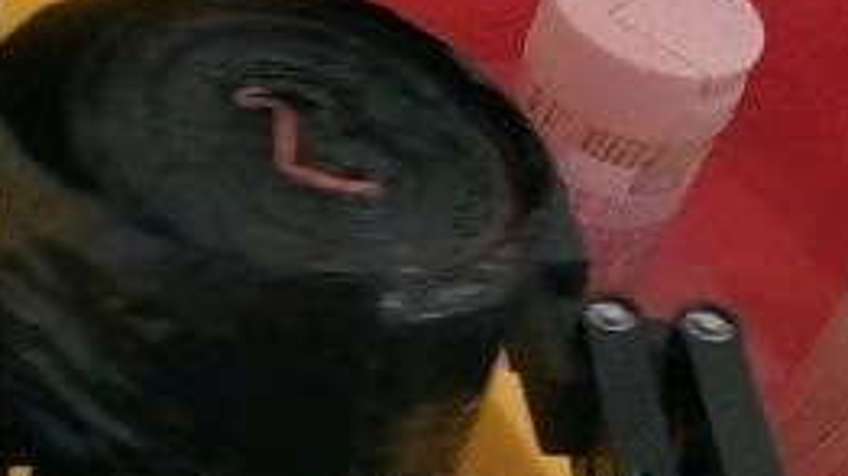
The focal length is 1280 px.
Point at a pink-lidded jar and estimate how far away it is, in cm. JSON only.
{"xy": [645, 43], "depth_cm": 30.1}
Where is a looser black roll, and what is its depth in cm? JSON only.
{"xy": [279, 225], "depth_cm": 12.5}
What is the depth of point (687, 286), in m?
0.360
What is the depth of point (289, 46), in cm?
14.6
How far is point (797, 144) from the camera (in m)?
0.394
